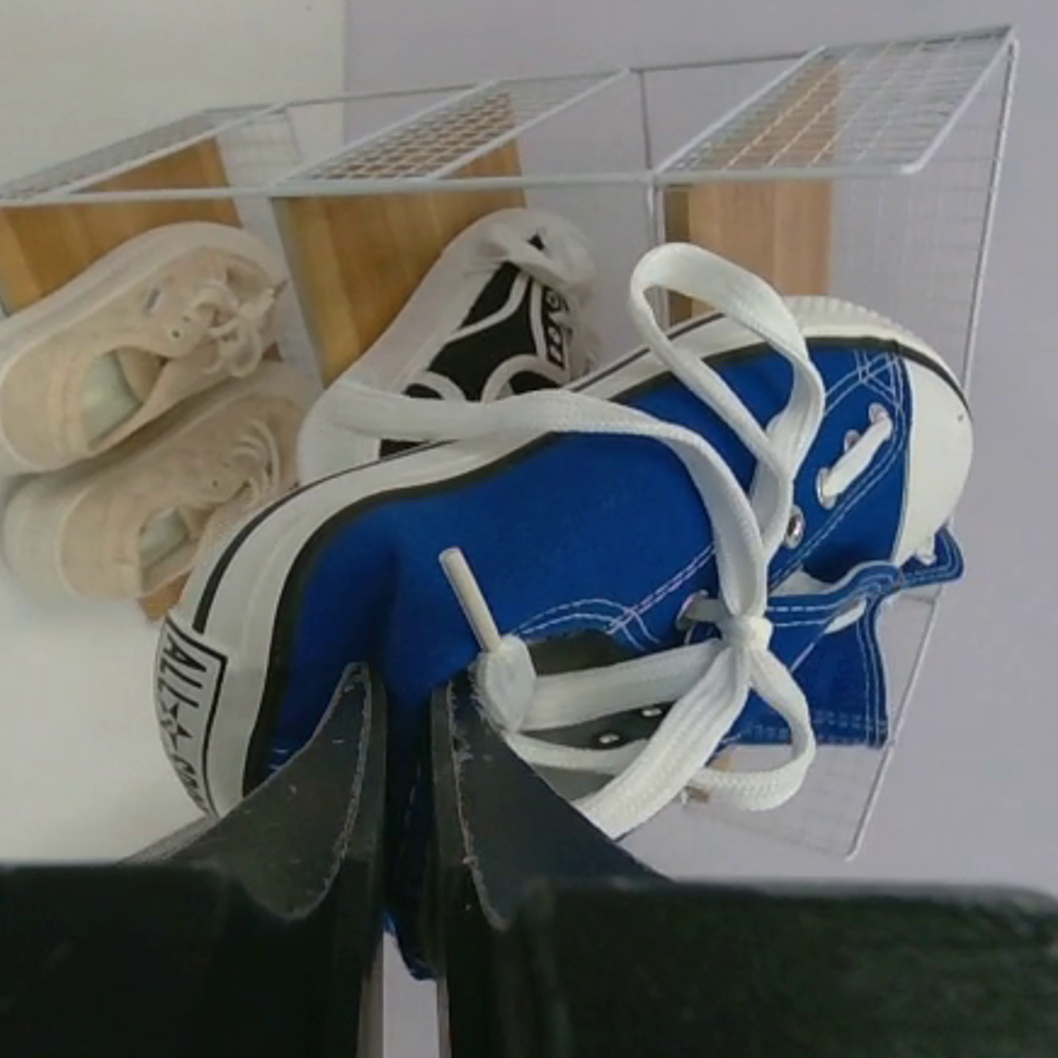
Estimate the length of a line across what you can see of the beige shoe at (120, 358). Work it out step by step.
True span: about 9.5 cm
Edges: (78, 279), (153, 418)
Span in the image = sqrt((153 - 78)^2 + (418 - 279)^2) = 158 px
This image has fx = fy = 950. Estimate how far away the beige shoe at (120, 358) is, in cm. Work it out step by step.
Distance from the camera = focal length * true span / span in the image = 950 * 9.5 / 158 = 57.1 cm
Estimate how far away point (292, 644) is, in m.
0.137
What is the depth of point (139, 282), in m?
0.552
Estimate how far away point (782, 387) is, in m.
0.181
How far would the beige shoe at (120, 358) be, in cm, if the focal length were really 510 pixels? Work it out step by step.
Distance from the camera = focal length * true span / span in the image = 510 * 9.5 / 158 = 30.7 cm
